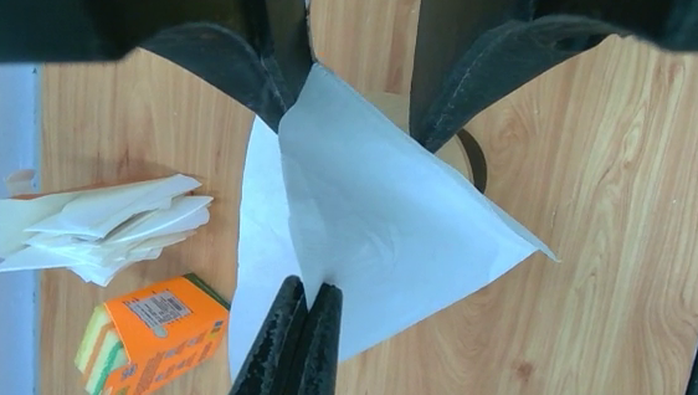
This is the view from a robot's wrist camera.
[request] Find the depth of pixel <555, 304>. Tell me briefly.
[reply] Pixel <555, 304> sits about 424 mm away.
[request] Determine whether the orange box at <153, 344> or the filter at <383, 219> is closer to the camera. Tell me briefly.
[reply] That's the filter.
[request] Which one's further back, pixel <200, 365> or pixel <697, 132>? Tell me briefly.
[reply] That would be pixel <200, 365>.
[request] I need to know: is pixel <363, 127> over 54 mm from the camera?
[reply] yep
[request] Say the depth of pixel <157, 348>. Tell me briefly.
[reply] Approximately 465 mm.
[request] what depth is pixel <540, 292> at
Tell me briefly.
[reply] Its depth is about 428 mm.
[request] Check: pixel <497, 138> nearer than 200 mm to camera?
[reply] nope
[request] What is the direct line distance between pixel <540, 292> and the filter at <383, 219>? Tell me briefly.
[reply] It comes to 345 mm.
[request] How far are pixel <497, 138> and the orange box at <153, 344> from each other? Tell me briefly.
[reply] Best guess: 339 mm.
